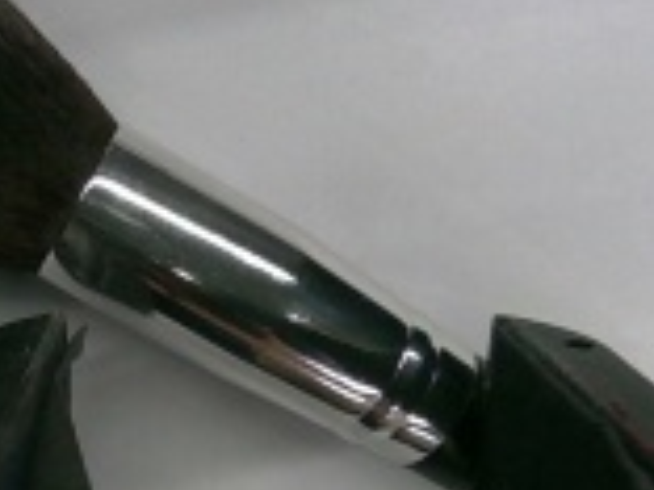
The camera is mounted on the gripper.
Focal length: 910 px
From the lens, the surface at [597, 14] is about 14 centimeters away.
As far as I can tell, the brush at pixel [140, 261] is 10 centimeters from the camera.
The surface at [421, 14] appears at a camera distance of 13 centimeters.
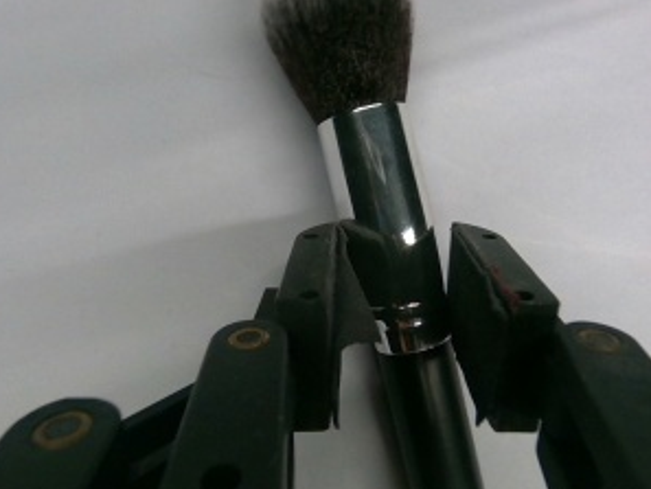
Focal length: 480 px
From the lens, the makeup brush at pixel [367, 143] is about 8 centimeters away.
As far as I can tell, the surface at [294, 110] is 11 centimeters from the camera.
The surface at [603, 51] appears at a camera distance of 12 centimeters.
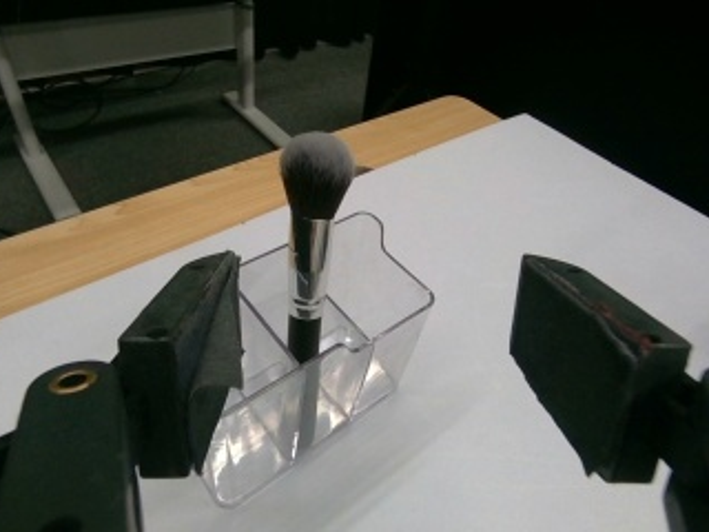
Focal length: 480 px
From the lens, the surface at [247, 140] is about 169 centimeters away.
As far as I can tell, the surface at [672, 344] is 7 centimeters from the camera.
The surface at [705, 125] appears at a camera distance of 66 centimeters.
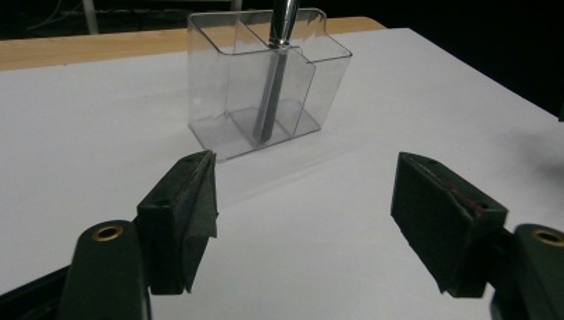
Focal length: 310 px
From the lens, the holder at pixel [270, 81] is about 22 centimeters away.
As far as I can tell, the surface at [131, 9] is 185 centimeters from the camera.
The surface at [253, 145] appears at a camera distance of 27 centimeters.
